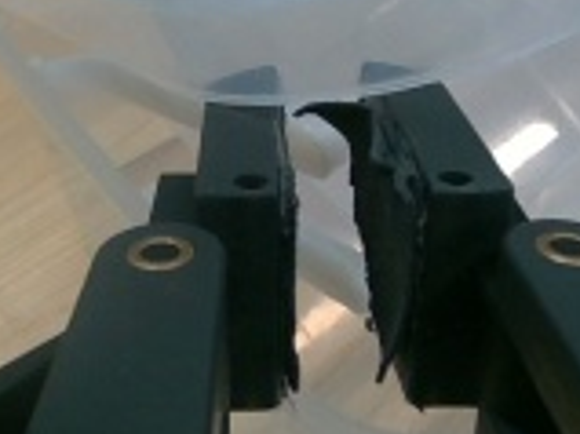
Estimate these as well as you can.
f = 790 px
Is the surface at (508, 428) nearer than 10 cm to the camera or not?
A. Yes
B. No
A.
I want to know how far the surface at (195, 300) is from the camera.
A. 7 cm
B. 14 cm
A.
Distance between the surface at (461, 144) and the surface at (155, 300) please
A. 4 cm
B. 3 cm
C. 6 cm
A.
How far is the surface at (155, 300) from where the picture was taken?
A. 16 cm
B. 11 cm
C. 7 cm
C.
